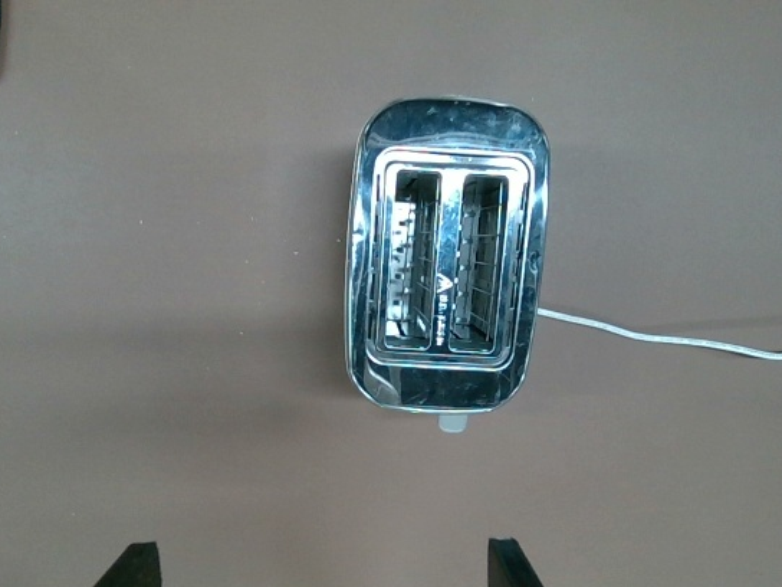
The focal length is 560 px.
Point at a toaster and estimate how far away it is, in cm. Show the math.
Position in the image: (447, 297)
Edges: (431, 412), (457, 98)
Span in the image = √((457 − 431)² + (412 − 98)²) = 315 px
Physical span ≈ 24.6 cm
Depth = focal length × physical span / span in the image = 560 × 24.6 / 315 = 43.7 cm
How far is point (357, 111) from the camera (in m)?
0.587
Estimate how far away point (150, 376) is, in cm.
63.8
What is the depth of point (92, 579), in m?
0.687
